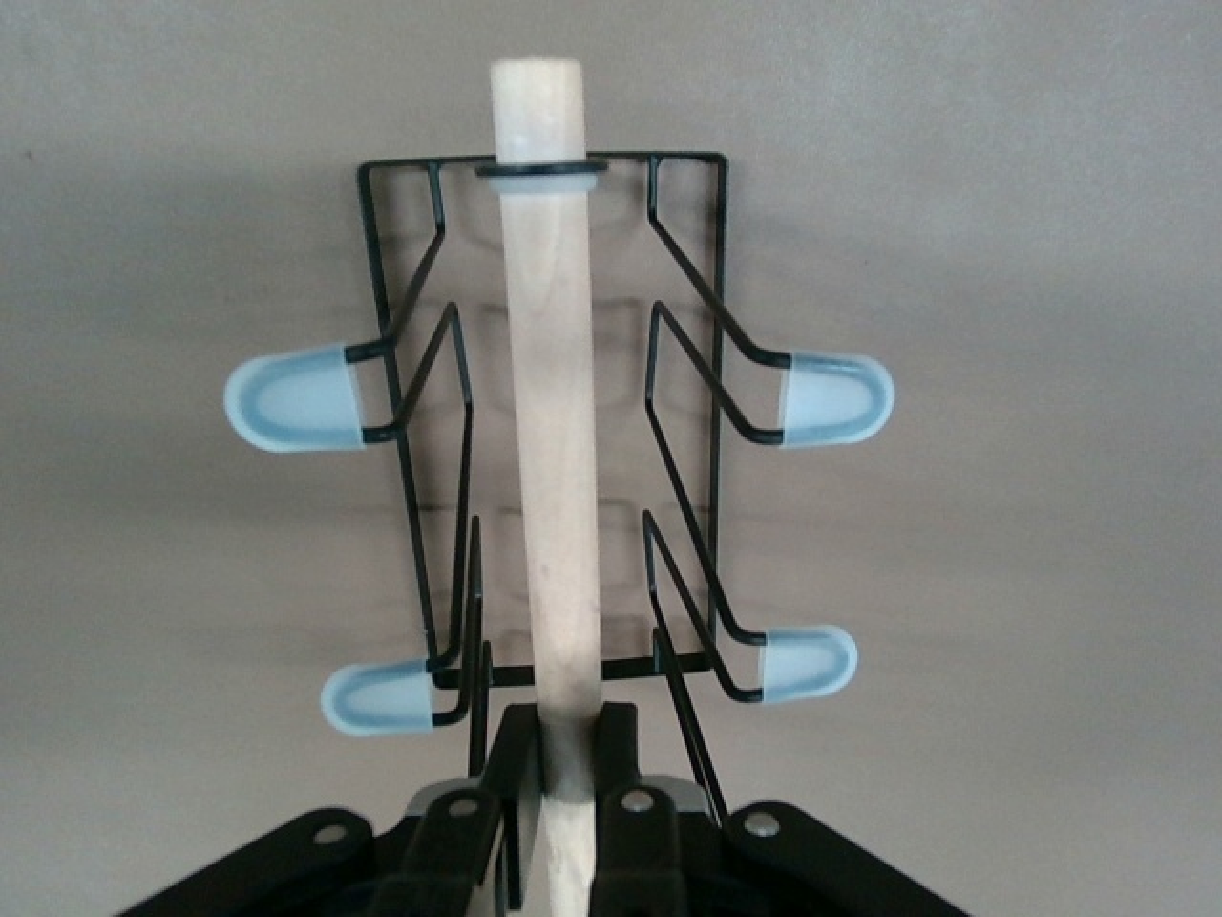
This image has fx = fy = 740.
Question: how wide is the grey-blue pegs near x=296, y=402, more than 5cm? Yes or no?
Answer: No.

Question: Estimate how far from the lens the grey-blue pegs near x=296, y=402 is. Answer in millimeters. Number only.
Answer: 141

